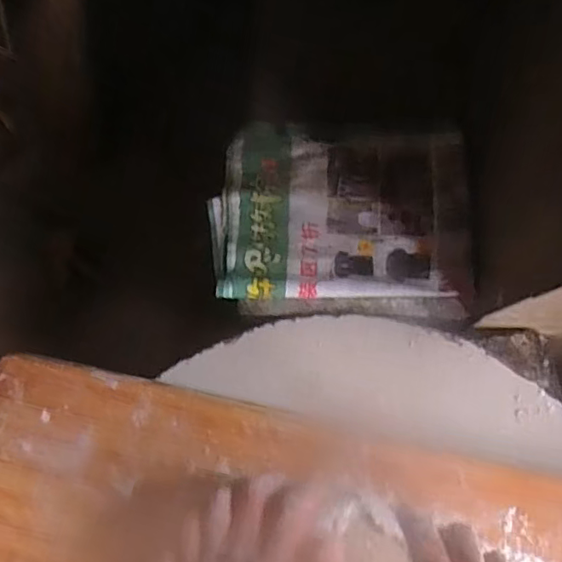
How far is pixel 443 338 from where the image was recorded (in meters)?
0.486

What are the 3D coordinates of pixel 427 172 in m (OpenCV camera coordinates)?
(0.130, -0.096, 0.513)

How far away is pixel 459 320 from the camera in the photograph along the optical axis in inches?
19.34

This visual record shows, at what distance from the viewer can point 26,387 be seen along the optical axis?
1.571 ft

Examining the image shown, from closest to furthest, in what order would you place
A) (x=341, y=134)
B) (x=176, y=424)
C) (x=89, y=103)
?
(x=176, y=424), (x=341, y=134), (x=89, y=103)

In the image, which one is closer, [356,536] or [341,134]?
[356,536]

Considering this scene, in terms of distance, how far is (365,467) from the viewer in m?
0.451

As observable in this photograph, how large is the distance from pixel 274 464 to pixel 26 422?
0.206 metres

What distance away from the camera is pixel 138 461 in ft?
1.509

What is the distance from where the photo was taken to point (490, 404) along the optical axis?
1.553 ft

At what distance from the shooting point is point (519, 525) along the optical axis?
43.0 cm

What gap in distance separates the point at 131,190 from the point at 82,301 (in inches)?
9.04

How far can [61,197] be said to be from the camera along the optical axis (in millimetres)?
1053

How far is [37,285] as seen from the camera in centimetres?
107.7

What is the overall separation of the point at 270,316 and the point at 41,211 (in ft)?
2.340

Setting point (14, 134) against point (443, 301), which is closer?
point (443, 301)

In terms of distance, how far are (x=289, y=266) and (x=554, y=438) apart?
25.4 centimetres

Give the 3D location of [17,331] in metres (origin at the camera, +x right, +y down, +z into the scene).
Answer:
(-0.487, 0.094, 1.067)

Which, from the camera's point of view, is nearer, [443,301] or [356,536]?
[356,536]

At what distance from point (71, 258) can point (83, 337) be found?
0.152 m

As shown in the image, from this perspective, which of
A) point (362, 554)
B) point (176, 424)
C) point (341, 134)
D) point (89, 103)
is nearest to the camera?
point (362, 554)

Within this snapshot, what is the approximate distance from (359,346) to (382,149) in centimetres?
18.0

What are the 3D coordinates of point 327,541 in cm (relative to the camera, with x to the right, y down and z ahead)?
(2.8, 15.8, 34.9)
